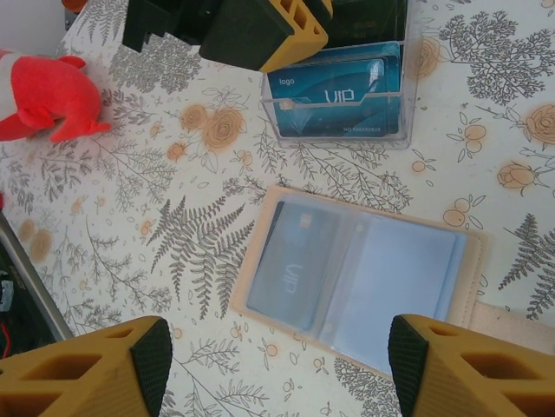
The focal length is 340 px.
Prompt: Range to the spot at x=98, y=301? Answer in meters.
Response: 0.337

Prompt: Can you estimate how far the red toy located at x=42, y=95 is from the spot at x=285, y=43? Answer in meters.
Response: 0.349

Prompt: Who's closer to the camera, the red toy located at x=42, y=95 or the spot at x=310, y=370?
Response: spot at x=310, y=370

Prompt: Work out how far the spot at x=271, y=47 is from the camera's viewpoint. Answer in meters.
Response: 0.177

